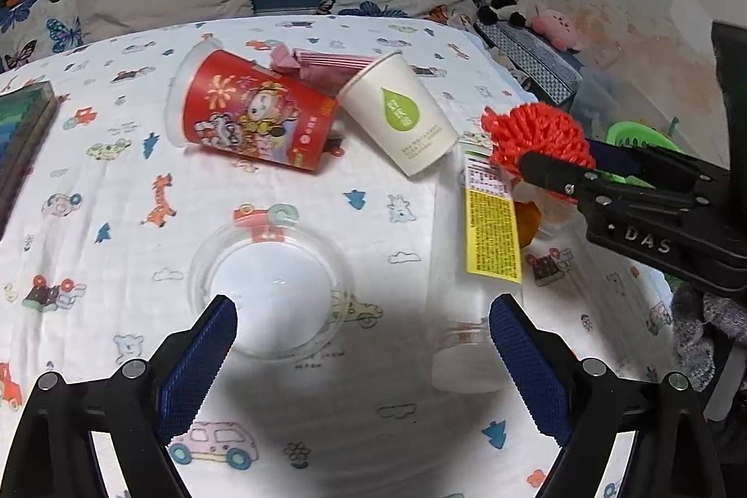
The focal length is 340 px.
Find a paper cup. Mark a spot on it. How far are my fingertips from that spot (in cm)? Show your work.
Where the fingertips would meet: pixel (359, 294), depth ≈ 13.1 cm
Paper cup: pixel (387, 98), depth ≈ 23.2 cm
Forward = object depth - fingertip depth = 23.2 - 13.1 = 10.1 cm
Right of the fingertips ≈ 2.0 cm
Down from the fingertips ≈ -10.9 cm
Total distance = sqrt(forward^2 + right^2 + down^2) = sqrt(10.1^2 + 2.0^2 + (-10.9)^2) = 15.0 cm
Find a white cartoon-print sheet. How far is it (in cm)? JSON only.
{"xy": [344, 445], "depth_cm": 14.7}
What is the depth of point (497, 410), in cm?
16.7
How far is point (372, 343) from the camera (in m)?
0.188
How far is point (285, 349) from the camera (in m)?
0.177
